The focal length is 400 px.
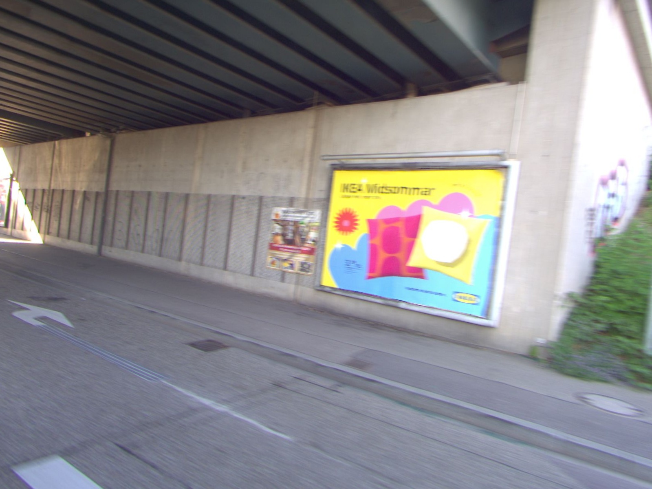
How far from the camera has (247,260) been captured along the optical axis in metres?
10.6

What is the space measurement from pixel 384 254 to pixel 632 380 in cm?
433

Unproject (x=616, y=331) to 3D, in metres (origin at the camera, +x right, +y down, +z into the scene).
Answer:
(4.89, 1.41, 6.74)

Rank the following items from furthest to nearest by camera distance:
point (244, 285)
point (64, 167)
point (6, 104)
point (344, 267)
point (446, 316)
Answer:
point (64, 167) → point (6, 104) → point (244, 285) → point (344, 267) → point (446, 316)

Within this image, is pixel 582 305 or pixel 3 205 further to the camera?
pixel 3 205

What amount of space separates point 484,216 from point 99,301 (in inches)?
296

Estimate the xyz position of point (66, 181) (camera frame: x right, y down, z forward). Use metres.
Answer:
(-11.14, -2.58, 17.30)

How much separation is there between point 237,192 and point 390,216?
4737 millimetres

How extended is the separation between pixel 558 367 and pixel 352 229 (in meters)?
4.45

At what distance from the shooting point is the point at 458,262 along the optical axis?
7.21 metres

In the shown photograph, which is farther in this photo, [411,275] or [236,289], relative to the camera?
[236,289]

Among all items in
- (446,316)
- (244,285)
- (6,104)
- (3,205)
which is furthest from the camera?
(3,205)

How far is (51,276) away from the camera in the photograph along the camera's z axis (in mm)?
9694

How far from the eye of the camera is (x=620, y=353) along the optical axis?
6.23m

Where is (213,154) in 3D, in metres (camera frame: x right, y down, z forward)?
(-3.24, -2.50, 11.66)

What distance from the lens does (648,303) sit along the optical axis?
6.55 meters

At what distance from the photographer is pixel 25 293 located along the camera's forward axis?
8.01 m

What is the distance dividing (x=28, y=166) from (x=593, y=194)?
77.2 ft

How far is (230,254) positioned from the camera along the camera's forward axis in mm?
10949

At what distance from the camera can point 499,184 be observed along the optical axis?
6.91 m

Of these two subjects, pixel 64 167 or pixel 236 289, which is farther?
pixel 64 167

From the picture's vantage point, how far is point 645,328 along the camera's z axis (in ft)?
21.4

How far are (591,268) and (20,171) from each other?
24853 millimetres
